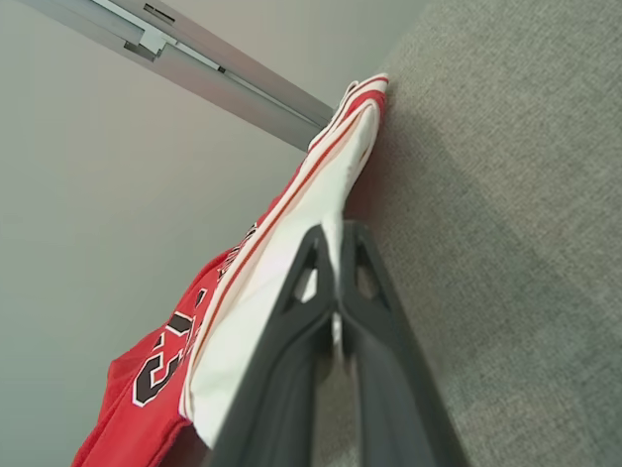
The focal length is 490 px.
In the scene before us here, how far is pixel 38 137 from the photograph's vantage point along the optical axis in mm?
557

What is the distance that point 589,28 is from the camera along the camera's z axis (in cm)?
17.1

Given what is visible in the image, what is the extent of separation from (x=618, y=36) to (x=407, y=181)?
9.8cm

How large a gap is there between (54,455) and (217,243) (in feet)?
1.889

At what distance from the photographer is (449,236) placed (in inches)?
7.33

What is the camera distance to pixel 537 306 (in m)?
0.145

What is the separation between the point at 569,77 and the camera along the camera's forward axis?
17.0 centimetres

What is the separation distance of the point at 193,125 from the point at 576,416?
0.522 m

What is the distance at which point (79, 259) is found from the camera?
66.8 cm

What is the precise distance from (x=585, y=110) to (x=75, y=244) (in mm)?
639

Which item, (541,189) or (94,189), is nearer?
(541,189)

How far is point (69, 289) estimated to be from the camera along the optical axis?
695mm

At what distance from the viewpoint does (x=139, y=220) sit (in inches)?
25.29

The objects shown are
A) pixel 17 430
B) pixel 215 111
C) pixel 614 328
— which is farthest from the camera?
pixel 17 430

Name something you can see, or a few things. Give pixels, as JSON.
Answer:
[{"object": "white sleeve", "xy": [290, 240]}]

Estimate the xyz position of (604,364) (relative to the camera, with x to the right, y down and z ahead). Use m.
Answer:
(0.075, 0.033, 0.125)

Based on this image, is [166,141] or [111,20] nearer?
[111,20]

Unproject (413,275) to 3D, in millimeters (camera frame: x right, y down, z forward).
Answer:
(41, 16, 194)
